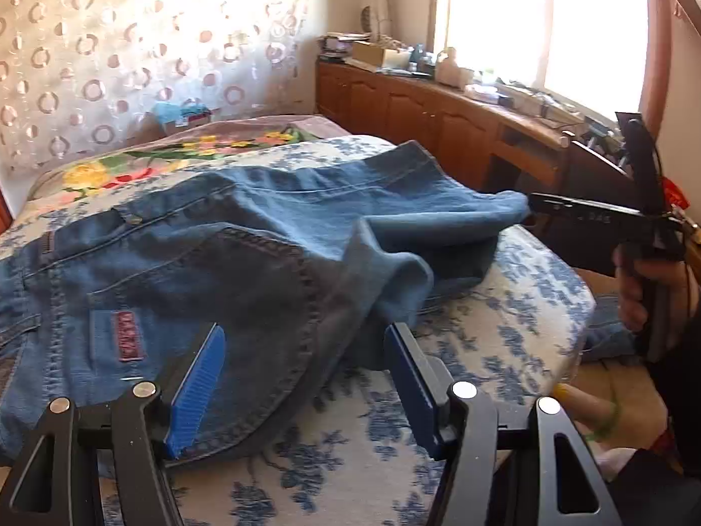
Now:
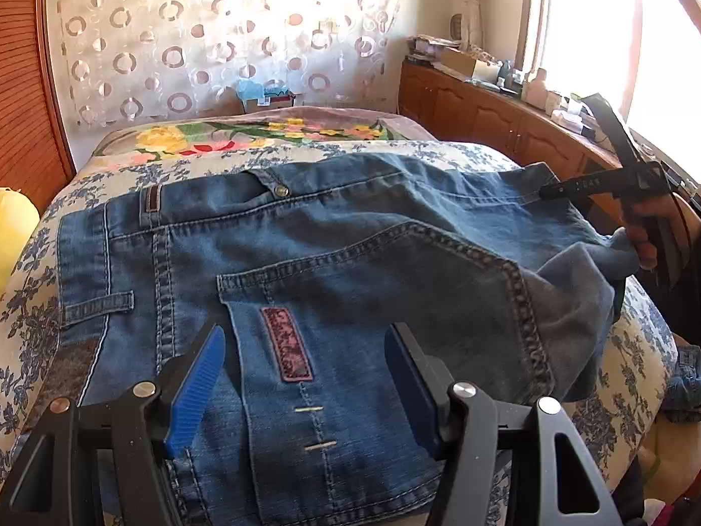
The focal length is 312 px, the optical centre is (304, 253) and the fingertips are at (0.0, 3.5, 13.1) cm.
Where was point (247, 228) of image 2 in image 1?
[112, 254]
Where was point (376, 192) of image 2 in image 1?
[211, 205]
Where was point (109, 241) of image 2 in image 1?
[22, 279]
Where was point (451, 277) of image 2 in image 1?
[252, 268]
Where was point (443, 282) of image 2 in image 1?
[246, 273]
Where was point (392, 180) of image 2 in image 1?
[224, 193]
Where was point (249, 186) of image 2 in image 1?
[113, 220]
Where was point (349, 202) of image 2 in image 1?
[190, 218]
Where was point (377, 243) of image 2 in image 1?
[199, 250]
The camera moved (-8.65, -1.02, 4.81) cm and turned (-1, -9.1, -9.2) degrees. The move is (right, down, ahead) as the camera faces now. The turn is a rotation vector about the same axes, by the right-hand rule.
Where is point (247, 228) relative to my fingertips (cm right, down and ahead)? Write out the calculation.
Match in image 1: (112, 254)
Lens distortion: too large to triangulate
Estimated depth ≈ 20.3 cm
Right of the camera = (x - centre x) × depth / focal length = (247 - 304) × 20.3 / 312 = -3.7 cm
Down from the camera = (y - centre y) × depth / focal length = (228 - 253) × 20.3 / 312 = -1.6 cm
Offset = (right, down, depth) - fingertips = (-3.7, -1.6, 20.3) - (0.0, 3.5, 13.1) = (-3.7, -5.1, 7.2) cm
Between the fingers? no
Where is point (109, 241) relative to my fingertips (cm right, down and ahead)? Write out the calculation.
Match in image 1: (22, 279)
Lens distortion: too large to triangulate
Estimated depth ≈ 17.9 cm
Right of the camera ≈ -13.0 cm
Down from the camera ≈ -0.8 cm
Offset = (right, down, depth) - fingertips = (-13.0, -0.8, 17.9) - (0.0, 3.5, 13.1) = (-13.0, -4.3, 4.8) cm
Between the fingers? no
